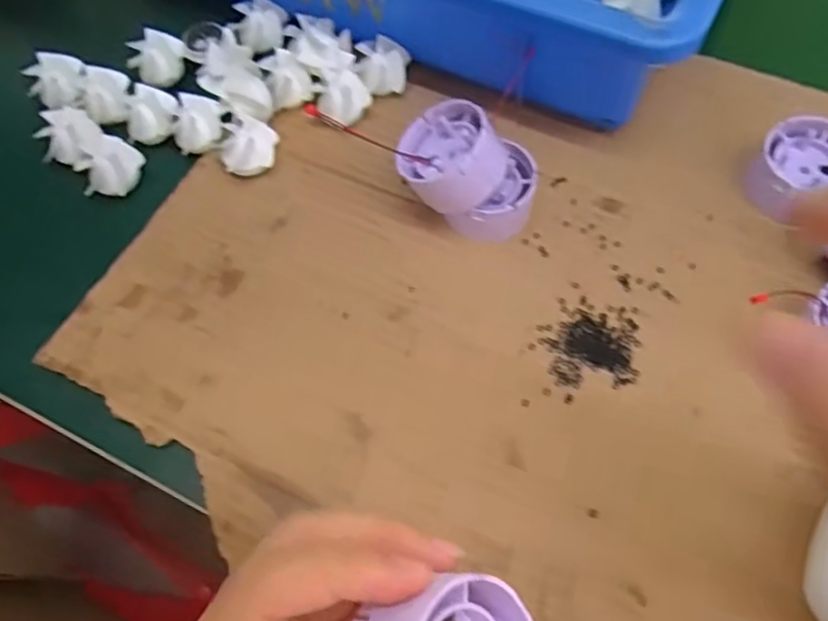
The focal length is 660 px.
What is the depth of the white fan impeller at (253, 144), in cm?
35.3
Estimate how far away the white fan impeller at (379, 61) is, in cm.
36.5
